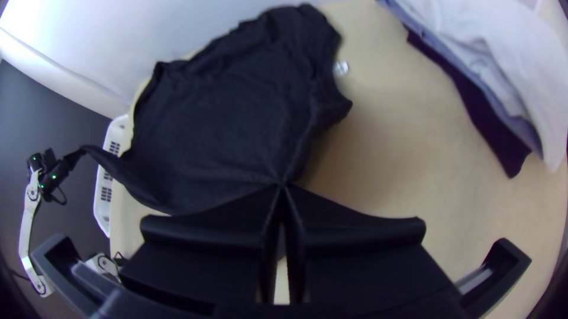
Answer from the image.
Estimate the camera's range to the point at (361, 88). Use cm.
Around 25 centimeters.
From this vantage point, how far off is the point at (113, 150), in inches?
About 34 inches.
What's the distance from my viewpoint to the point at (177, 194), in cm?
Close to 34 centimeters.
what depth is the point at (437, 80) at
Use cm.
I'd estimate 20 centimeters.
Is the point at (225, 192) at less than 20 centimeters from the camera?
Nope
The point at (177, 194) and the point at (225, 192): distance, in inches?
Just about 5 inches.
